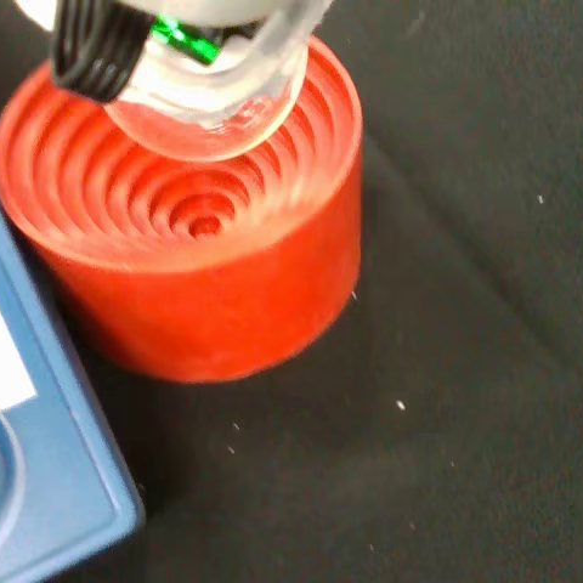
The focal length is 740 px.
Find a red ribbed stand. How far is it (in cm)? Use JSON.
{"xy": [204, 272], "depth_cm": 16.4}
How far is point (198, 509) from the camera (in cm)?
18.3
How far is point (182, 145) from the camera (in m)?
0.183
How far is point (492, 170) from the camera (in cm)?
23.5
